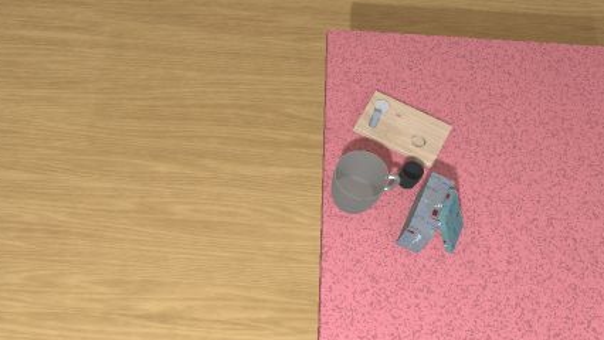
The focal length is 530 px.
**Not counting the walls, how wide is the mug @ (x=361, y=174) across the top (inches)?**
Approx. 3.8 in.

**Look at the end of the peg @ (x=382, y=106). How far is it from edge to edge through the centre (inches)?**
Approx. 1.2 in.

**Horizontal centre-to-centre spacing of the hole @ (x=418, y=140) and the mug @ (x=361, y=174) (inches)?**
Approx. 7.2 in.

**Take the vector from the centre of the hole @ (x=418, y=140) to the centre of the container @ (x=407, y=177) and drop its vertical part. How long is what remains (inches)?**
Approx. 3.5 in.

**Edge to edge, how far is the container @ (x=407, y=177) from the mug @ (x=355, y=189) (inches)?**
Approx. 0.8 in.

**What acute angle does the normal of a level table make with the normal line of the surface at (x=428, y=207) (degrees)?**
Approx. 1°.

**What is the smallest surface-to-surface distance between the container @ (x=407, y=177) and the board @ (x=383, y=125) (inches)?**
Approx. 1.2 in.

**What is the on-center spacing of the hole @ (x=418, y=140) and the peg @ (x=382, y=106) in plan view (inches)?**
Approx. 4.1 in.

